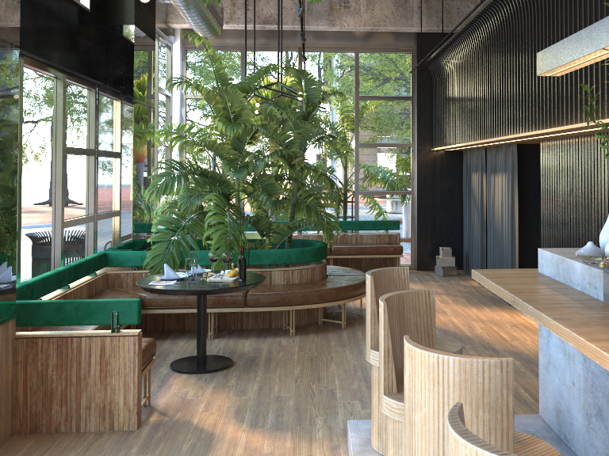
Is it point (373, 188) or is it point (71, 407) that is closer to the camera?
point (71, 407)

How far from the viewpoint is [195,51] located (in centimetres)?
1184

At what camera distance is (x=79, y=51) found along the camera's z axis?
6.82 m

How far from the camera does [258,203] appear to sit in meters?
9.02

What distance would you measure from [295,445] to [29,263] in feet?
9.83

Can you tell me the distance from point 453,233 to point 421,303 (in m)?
8.58

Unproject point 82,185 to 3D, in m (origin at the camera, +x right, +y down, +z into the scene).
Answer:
(-2.28, -0.45, 7.50)

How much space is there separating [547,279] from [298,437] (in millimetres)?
1869

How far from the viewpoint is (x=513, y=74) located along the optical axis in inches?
272

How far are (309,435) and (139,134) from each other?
4470 millimetres

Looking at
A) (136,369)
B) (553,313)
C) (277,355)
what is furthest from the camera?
(277,355)

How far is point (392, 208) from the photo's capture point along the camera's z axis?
1202cm

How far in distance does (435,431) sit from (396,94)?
10.1 meters

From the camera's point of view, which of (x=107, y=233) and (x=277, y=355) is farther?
(x=107, y=233)

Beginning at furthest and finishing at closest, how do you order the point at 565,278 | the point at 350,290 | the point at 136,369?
the point at 350,290
the point at 136,369
the point at 565,278

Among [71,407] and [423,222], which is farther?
[423,222]

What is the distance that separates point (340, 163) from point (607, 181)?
254 inches

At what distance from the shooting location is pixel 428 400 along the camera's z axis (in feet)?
7.61

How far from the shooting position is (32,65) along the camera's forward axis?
5.95 meters

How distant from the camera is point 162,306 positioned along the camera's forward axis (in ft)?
23.9

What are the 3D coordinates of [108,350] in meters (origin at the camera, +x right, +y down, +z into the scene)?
(-1.27, 0.79, 4.87)

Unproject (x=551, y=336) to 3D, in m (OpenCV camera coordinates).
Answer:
(1.49, 0.66, 4.23)

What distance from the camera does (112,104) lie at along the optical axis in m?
7.71
